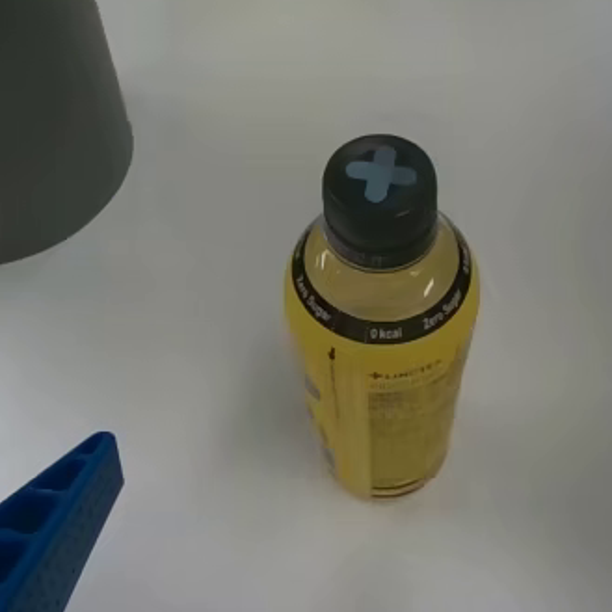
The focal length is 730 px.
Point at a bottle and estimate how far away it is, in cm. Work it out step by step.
Position in the image: (384, 311)
Opposite edges: (294, 337), (478, 292)
Size in pixels = sqrt((478 - 294)**2 + (337 - 292)**2) = 189 px
Actual size ~ 5.8 cm
Depth = focal length * actual size / size in pixels = 730 * 5.8 / 189 = 22.4 cm
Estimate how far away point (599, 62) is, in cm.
50.9
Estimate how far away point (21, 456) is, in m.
0.356
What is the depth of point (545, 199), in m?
0.442
